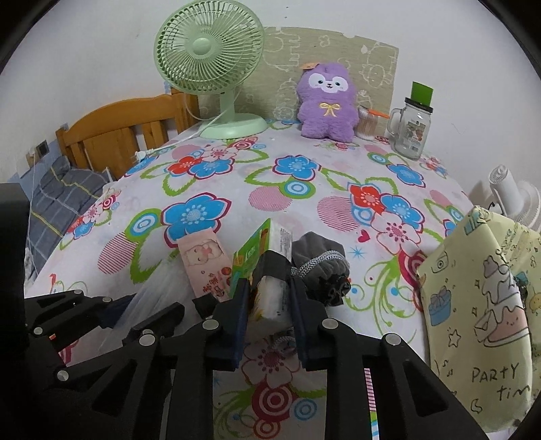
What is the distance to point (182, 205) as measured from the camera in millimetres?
246

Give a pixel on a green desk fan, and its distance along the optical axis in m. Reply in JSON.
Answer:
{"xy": [210, 61], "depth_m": 0.264}

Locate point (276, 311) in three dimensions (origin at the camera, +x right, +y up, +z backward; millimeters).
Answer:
(4, -40, -101)

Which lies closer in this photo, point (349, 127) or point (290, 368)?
point (290, 368)

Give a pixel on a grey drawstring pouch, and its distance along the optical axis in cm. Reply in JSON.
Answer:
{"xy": [320, 261], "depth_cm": 14.2}

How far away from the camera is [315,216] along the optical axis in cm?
23.2

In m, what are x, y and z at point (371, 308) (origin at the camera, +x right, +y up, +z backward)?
(0.086, -0.064, -0.151)

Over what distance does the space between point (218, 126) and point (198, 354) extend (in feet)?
1.523

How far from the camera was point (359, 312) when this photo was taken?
0.149 metres

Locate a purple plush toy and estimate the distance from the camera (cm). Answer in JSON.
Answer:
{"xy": [328, 102], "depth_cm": 36.6}

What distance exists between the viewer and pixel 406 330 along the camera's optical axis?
0.133 m

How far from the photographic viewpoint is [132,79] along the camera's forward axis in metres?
0.457

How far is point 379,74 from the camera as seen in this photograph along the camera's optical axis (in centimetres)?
37.0

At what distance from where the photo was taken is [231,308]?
0.295 feet

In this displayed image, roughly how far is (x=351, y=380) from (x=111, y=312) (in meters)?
0.142

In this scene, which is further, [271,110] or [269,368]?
[271,110]

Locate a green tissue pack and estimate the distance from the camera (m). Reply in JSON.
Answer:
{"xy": [257, 250], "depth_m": 0.134}

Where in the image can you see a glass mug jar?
(411, 132)

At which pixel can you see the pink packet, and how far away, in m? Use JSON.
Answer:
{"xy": [203, 261], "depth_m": 0.175}

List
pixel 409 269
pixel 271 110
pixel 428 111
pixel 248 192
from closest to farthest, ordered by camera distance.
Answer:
pixel 409 269, pixel 248 192, pixel 428 111, pixel 271 110

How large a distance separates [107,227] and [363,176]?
388 millimetres

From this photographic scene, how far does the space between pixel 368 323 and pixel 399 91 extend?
58.0cm

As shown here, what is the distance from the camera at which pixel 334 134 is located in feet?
1.307
